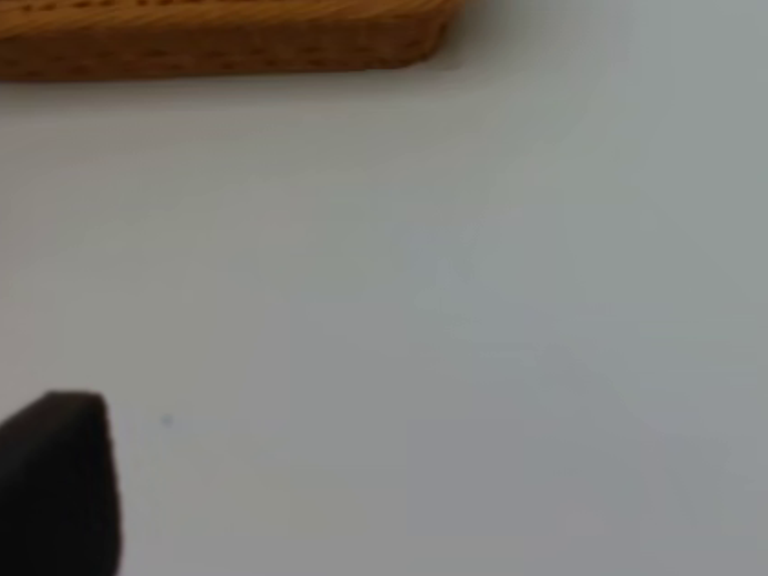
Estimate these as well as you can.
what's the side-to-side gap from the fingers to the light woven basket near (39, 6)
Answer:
0.219m left
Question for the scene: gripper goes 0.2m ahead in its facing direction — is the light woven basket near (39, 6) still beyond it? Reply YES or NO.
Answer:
YES
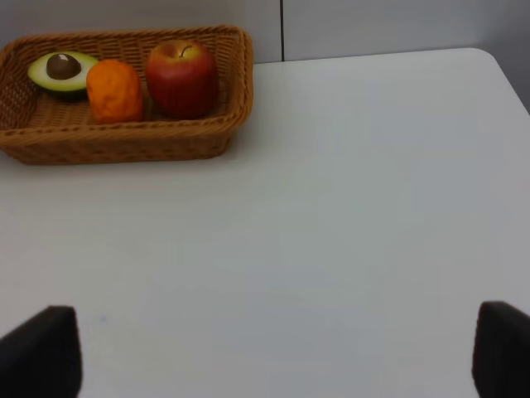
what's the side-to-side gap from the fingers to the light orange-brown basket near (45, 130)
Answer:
0.219m left
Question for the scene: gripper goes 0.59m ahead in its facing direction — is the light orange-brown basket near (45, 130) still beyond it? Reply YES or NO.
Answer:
NO
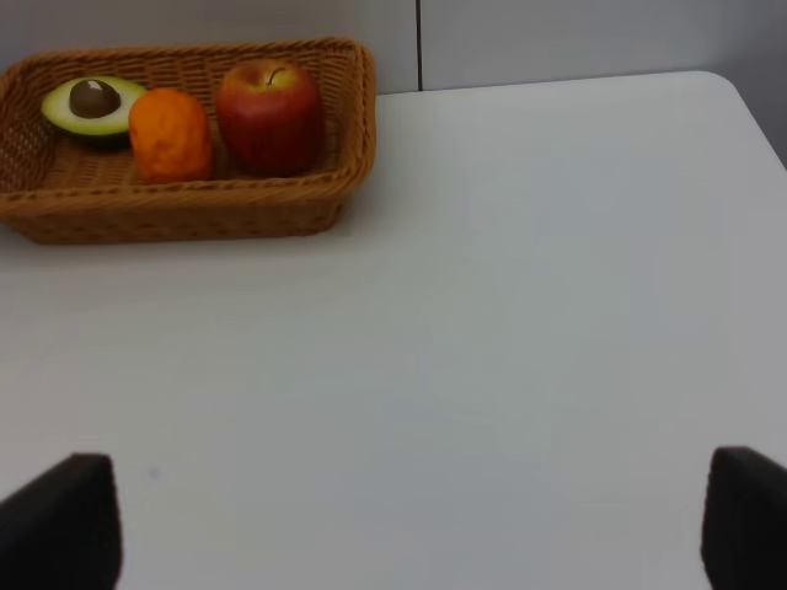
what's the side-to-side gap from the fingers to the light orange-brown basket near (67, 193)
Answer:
0.219m left
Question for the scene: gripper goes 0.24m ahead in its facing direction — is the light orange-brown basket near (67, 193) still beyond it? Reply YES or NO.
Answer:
YES
